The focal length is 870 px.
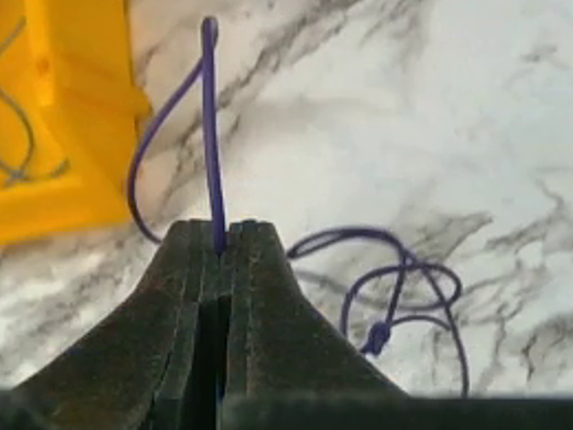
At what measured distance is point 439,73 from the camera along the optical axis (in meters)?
0.352

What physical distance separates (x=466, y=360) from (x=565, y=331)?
0.037m

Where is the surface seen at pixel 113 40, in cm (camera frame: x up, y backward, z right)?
(8.1, -39.6, -8.1)

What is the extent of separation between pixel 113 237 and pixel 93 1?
0.356 ft

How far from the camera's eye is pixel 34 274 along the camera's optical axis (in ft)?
1.368

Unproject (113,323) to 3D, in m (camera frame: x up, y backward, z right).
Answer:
(-0.012, -0.099, -0.020)

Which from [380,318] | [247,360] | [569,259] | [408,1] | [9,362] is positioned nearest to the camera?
[247,360]

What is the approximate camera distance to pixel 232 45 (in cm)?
39.7

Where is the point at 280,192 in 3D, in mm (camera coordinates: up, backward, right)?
(10, -371, -2)

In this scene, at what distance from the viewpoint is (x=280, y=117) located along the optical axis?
0.379m

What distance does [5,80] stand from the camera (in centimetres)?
43.9

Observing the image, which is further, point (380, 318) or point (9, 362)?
point (9, 362)

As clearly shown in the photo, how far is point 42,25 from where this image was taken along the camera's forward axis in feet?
1.105

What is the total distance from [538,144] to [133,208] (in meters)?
0.178

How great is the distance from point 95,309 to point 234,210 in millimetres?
81

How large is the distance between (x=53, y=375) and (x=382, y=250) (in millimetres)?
270

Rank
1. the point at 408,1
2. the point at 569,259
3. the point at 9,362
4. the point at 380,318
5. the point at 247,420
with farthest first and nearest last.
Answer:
the point at 9,362 → the point at 408,1 → the point at 380,318 → the point at 569,259 → the point at 247,420

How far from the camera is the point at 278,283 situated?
11.1cm

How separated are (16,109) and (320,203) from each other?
0.570 feet

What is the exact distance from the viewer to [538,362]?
1.035ft

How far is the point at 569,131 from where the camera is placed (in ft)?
1.070

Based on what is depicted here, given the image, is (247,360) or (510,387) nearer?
(247,360)
